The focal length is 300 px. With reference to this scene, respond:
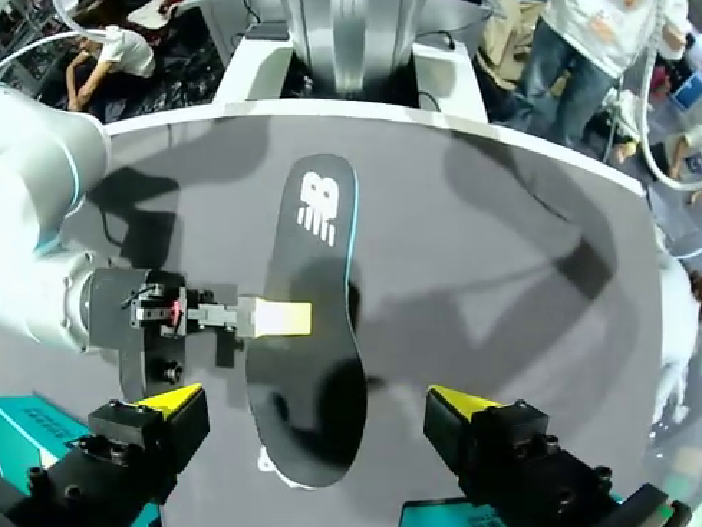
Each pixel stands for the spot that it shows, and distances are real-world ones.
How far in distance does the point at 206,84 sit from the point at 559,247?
5.594ft

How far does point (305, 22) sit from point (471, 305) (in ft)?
2.42

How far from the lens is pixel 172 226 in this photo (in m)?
0.43

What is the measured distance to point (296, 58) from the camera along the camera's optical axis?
0.83 metres

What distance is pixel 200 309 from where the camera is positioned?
0.19 m

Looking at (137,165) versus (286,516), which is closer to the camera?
(286,516)

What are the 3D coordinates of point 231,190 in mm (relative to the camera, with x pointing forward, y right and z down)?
(448, -187, -119)

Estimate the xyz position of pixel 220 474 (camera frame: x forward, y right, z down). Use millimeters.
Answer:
(338, -189, 310)

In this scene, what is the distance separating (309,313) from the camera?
0.21 meters

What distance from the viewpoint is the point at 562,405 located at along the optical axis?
377 millimetres

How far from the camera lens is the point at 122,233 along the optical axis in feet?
1.40

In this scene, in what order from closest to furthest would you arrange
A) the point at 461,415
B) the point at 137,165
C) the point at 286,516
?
the point at 461,415, the point at 286,516, the point at 137,165

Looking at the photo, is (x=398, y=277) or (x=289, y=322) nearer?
(x=289, y=322)

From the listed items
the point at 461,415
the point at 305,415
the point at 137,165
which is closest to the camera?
the point at 461,415

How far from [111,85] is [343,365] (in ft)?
7.33

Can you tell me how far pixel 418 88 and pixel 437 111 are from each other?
10.5 cm

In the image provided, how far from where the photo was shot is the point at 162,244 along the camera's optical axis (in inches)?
16.63

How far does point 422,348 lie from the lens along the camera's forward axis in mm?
397

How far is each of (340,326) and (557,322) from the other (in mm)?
408

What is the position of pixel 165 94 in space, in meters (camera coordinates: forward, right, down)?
(1.377, -1.088, -1.053)

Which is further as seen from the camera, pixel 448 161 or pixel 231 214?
pixel 448 161

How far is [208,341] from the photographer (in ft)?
1.27

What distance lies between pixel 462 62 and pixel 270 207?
0.90 metres
